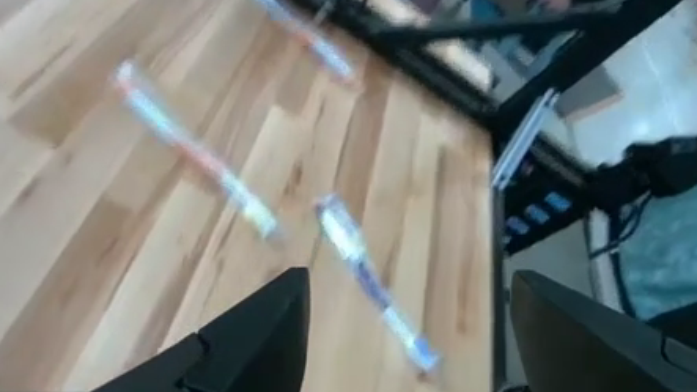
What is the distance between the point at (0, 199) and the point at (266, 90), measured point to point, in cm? 27.7cm
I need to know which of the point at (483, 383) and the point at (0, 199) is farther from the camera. the point at (483, 383)
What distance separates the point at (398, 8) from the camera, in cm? 81.0cm
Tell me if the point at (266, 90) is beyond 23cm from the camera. yep
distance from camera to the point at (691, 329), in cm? 203.1cm
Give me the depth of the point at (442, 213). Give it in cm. 61.6cm
